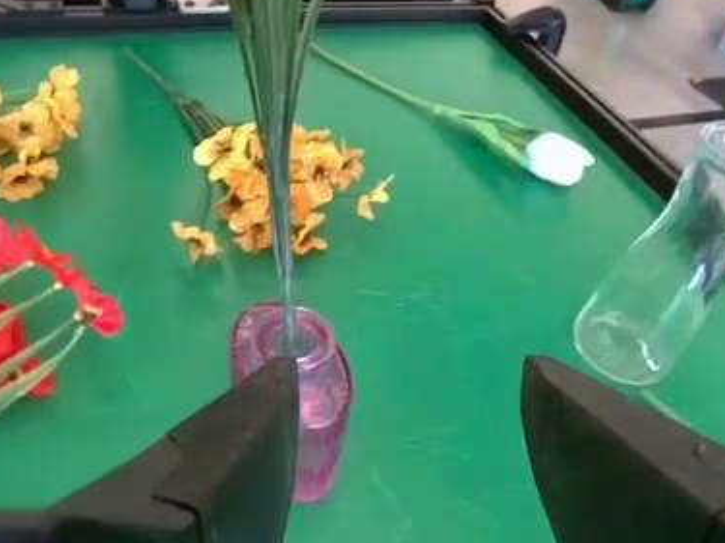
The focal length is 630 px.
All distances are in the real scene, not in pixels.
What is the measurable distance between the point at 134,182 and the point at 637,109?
2525 mm

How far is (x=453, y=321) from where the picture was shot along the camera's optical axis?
379 mm

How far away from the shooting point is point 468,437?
32.2cm

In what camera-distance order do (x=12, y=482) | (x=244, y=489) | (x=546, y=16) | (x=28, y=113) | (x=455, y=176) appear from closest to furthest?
1. (x=244, y=489)
2. (x=12, y=482)
3. (x=28, y=113)
4. (x=455, y=176)
5. (x=546, y=16)

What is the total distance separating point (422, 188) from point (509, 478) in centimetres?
23.4

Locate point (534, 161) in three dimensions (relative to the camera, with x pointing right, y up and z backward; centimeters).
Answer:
(13.3, 8.5, -49.1)

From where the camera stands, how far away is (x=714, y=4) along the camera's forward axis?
3.557m

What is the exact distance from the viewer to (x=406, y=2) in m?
0.692

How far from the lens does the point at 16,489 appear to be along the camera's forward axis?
0.267m

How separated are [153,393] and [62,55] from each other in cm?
37.2

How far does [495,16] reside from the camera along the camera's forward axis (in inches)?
27.18

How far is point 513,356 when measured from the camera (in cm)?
36.6

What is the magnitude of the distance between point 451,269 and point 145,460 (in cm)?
35.5

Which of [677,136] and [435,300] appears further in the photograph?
[677,136]

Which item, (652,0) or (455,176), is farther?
(652,0)

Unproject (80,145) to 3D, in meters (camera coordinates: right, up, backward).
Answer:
(-0.205, 0.091, -0.451)

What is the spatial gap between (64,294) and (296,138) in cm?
16.5

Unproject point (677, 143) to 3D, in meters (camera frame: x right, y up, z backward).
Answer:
(1.182, 0.478, -2.379)

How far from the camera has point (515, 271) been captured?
0.420 metres

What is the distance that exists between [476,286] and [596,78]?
2610 mm

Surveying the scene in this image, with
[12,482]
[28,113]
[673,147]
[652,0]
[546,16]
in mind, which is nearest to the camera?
[12,482]

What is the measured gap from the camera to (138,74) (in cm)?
53.3

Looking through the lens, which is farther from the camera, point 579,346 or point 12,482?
point 579,346
